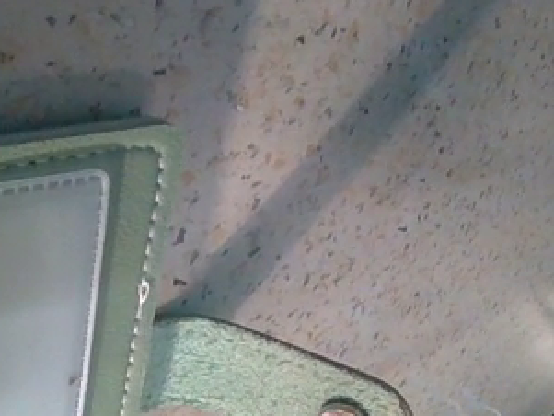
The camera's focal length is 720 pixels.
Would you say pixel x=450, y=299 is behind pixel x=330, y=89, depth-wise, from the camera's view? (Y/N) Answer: Y
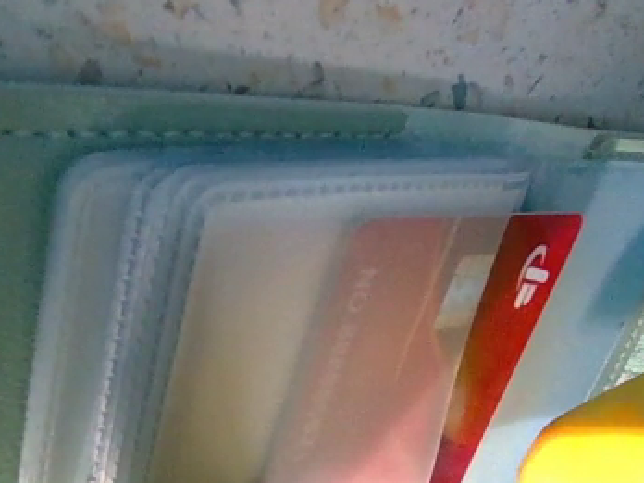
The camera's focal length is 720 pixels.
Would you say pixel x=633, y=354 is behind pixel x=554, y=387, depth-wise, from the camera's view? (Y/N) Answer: Y
